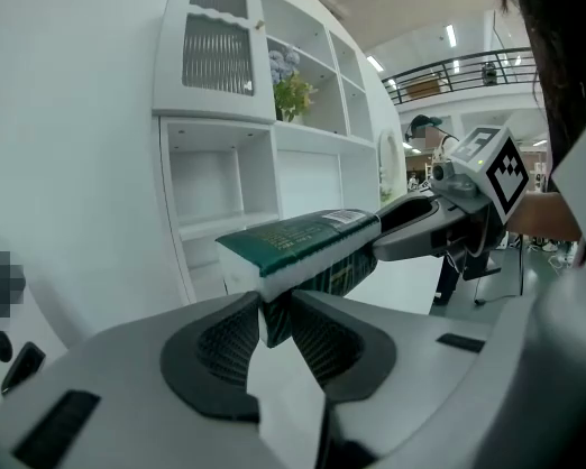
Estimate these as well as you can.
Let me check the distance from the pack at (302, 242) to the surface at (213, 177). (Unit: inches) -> 21.4 in.
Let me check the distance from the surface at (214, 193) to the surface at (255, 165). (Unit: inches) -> 7.5 in.
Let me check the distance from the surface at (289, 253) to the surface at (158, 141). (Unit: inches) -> 13.2 in.
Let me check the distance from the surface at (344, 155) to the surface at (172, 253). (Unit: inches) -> 40.3 in.
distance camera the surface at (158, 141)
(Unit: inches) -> 9.2 in.
